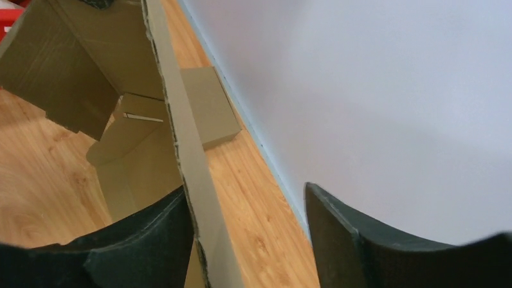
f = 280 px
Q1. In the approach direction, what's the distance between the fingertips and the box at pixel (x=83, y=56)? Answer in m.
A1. About 0.113 m, forward only.

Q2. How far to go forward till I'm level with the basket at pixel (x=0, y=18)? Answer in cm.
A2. Looks like 22.6 cm.

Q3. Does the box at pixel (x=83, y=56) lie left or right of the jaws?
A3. I'm going with left.

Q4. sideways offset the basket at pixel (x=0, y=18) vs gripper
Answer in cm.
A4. 27.6 cm to the left, more or less.

